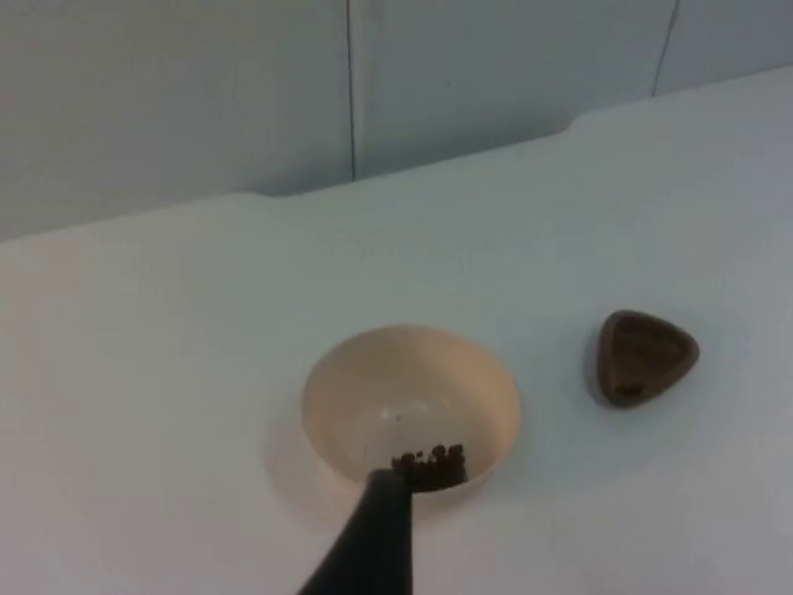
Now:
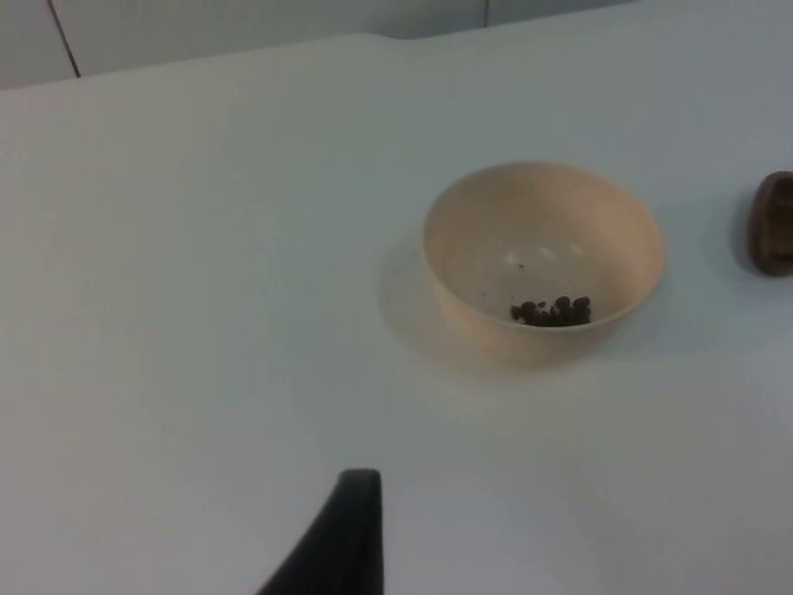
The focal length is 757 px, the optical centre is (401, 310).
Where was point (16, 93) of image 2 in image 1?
out of view
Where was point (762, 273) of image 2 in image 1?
[612, 404]
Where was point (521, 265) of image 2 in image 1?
[398, 418]
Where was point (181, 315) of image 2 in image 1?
[65, 506]
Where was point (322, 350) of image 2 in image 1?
[211, 528]
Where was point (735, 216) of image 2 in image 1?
[586, 350]
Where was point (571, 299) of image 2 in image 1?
[446, 447]
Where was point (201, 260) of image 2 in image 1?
[84, 444]
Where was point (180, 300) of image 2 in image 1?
[63, 490]
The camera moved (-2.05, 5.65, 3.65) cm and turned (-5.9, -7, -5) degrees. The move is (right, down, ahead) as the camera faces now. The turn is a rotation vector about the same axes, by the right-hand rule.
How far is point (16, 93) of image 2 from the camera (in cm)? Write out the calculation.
In image 1: out of view, so can't triangulate
Depth by eye ~ 68.3 cm
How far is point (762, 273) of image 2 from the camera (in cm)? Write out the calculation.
In image 1: (612, 404)
Lens distortion: small
With the camera's turn undone = (612, 404) rotated by (5.9, 7, 5) degrees = (707, 351)
Shift in y = 351 - 273 = 78 px
Pixels from centre = 351 - 310 = 41 px
Depth = (focal length * move down - pixels from centre * move ahead) / shift = (757 * 5.65 - 41 * 3.65) / 78 = (4277.05 - 149.65) / 78 = 4127.4 / 78 = 52.9 cm
